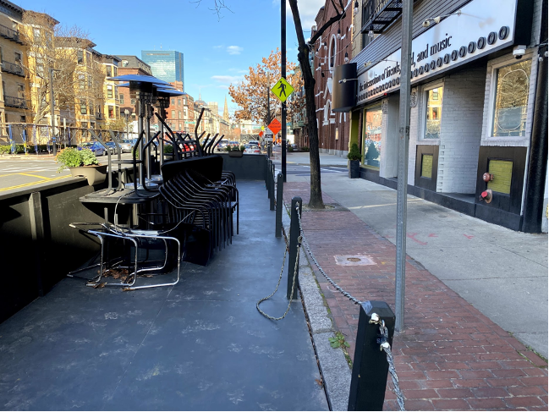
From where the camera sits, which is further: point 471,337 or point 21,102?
point 21,102

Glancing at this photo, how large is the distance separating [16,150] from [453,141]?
3870 centimetres

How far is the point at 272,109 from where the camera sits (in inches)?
2042

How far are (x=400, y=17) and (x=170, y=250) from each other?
10.4 meters

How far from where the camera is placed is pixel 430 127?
1098 cm

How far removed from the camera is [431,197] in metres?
10.4

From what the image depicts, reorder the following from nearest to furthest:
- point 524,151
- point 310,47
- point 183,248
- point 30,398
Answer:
point 30,398
point 183,248
point 524,151
point 310,47

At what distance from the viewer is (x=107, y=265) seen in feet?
17.0

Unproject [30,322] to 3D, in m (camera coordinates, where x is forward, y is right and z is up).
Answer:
(3.72, -2.27, -1.08)

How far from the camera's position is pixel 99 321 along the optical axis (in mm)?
3785

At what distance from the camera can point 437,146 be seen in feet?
33.5

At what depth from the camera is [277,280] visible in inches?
196

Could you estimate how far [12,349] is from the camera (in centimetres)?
326

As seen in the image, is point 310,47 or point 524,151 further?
point 310,47

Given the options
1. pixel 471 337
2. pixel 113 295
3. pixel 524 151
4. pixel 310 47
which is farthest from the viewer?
pixel 310 47

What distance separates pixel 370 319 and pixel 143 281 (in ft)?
11.9

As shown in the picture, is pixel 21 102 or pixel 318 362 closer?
pixel 318 362

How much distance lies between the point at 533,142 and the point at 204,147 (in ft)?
25.9

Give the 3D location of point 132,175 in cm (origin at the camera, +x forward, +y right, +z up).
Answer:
(815, -289, 62)

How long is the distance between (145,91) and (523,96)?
24.3 feet

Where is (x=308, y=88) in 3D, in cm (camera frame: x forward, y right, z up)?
(971, 82, 285)

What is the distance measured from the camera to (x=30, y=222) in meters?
4.08

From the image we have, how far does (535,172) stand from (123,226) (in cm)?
641
